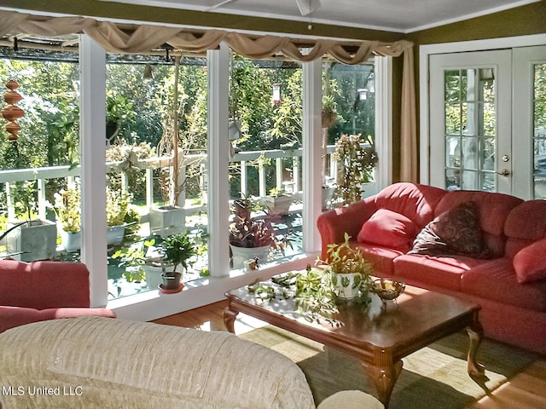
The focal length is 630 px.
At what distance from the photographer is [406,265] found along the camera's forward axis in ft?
15.1

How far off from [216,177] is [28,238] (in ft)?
4.99

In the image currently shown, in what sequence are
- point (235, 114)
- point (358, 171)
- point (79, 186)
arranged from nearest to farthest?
1. point (79, 186)
2. point (235, 114)
3. point (358, 171)

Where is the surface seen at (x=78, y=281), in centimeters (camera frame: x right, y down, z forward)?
(-102, 41, 332)

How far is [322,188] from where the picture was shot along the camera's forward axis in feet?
19.5

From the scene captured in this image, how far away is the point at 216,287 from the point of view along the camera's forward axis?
5.09 m

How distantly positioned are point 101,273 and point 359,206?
2.23 metres

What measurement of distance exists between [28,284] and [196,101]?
7.24 feet

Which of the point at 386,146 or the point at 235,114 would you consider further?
the point at 386,146

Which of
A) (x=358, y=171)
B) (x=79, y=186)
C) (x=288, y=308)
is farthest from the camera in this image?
(x=358, y=171)

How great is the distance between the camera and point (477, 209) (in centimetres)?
475

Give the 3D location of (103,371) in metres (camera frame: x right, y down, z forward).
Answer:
(-0.36, 0.36, 1.34)

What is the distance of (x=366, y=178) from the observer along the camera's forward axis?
6.27 m

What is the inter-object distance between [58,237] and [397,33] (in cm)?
385

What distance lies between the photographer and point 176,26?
181 inches

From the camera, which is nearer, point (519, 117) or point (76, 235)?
point (76, 235)

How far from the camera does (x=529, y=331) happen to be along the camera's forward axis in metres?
3.88

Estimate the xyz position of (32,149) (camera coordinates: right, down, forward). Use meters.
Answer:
(-1.57, -0.36, 4.11)

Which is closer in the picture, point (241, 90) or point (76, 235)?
point (76, 235)

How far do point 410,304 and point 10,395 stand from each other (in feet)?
8.33

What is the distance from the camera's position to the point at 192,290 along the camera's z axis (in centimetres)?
492

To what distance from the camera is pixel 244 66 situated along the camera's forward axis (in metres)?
5.21

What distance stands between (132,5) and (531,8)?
3.26 metres
